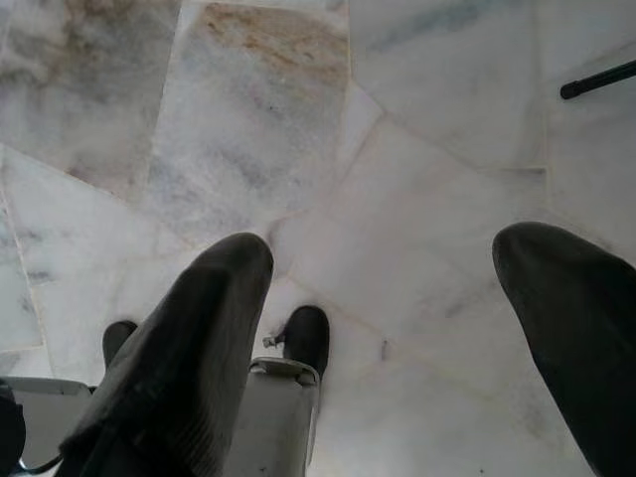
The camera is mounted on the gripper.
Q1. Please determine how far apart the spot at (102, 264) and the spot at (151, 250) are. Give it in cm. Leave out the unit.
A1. 8.6

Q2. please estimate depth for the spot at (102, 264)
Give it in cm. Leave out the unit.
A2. 66.5

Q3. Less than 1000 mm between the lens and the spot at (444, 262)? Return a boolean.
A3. true

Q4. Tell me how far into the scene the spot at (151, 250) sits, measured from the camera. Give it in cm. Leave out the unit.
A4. 66.3

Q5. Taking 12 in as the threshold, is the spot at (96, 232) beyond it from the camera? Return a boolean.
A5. true

